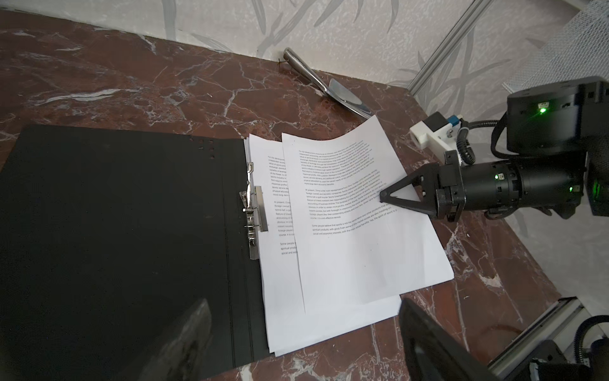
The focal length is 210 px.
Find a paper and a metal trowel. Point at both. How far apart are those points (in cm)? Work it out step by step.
Paper: pixel (371, 249), depth ≈ 33.3 cm
Metal trowel: pixel (335, 90), depth ≈ 56.8 cm
Gap across the image ≈ 33.4 cm
Depth gap = 56.8 - 33.3 = 23.5 cm
Total distance = sqrt(gap across the image^2 + depth gap^2) = sqrt(33.4^2 + 23.5^2) = 40.8 cm
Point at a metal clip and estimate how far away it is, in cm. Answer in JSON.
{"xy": [252, 200], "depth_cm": 32.4}
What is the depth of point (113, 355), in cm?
19.9
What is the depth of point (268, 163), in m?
0.374
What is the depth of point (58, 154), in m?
0.269
